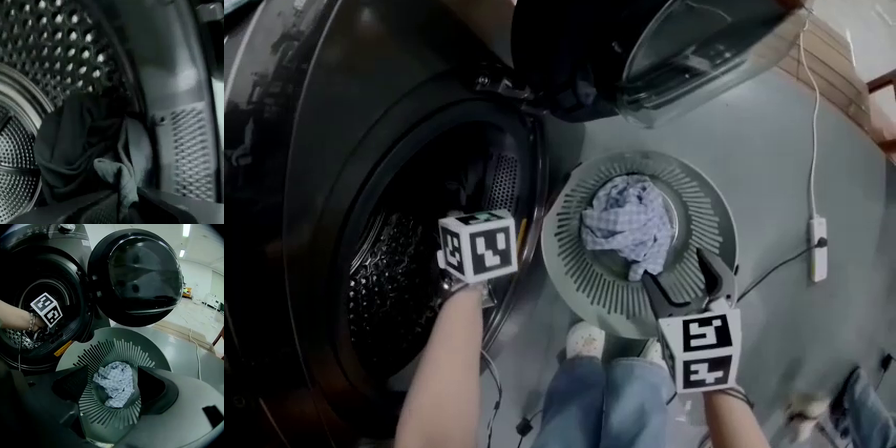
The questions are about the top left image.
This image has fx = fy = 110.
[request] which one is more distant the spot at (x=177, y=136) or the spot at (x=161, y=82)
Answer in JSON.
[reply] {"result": "spot at (x=161, y=82)"}
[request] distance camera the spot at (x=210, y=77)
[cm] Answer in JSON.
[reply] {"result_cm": 8.9}
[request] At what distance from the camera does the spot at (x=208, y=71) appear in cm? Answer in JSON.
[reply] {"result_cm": 8.9}
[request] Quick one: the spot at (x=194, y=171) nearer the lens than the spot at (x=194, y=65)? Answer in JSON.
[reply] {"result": true}
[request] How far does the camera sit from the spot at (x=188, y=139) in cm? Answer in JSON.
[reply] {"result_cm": 9.0}
